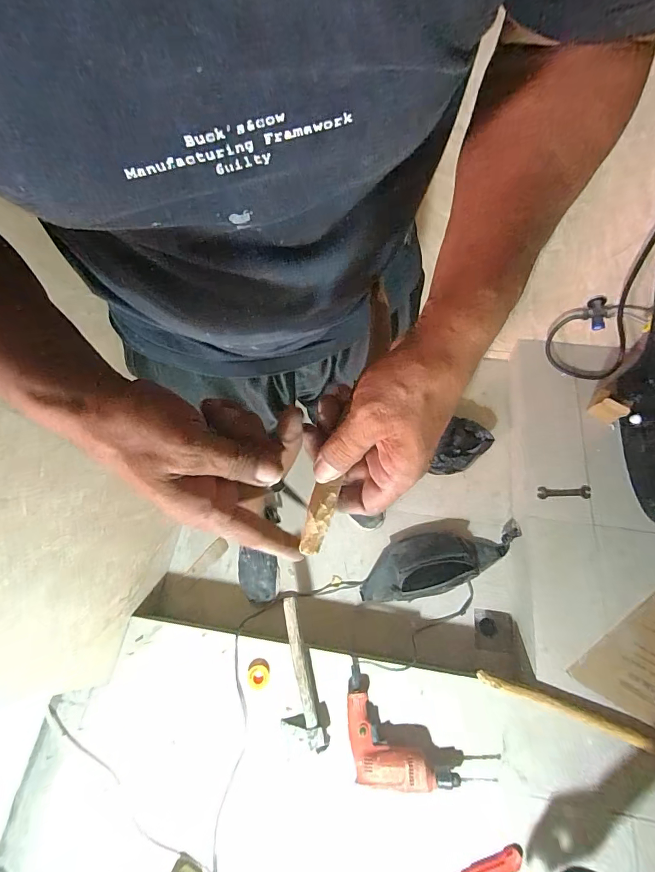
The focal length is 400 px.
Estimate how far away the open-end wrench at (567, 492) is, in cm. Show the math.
Edges: (536, 493), (591, 492)
Real size parallel to the image plane ≈ 14.9 cm
Size in the image = √((591 − 536)² + (493 − 492)²) = 55 px
Depth = focal length × real size / size in the image = 400 × 14.9 / 55 = 108.4 cm
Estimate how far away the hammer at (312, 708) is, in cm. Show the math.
Edges: (295, 598), (295, 737)
Real size parallel to the image plane ≈ 32.0 cm
Size in the image = 737 − 598 = 139 px
Depth = focal length × real size / size in the image = 400 × 32.0 / 139 = 92.1 cm
